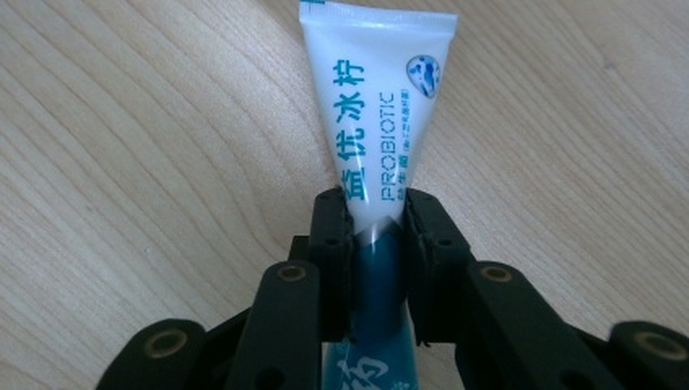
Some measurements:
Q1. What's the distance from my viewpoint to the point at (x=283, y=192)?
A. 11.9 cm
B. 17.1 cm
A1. A. 11.9 cm

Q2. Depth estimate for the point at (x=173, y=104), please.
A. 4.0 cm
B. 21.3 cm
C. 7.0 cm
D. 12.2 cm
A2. D. 12.2 cm

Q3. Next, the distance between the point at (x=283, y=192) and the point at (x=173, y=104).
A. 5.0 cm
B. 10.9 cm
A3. A. 5.0 cm

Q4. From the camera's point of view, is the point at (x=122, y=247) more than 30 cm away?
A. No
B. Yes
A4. A. No

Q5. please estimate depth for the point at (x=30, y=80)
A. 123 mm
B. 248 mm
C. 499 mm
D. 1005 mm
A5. A. 123 mm

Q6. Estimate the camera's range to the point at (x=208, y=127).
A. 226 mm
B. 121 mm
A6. B. 121 mm

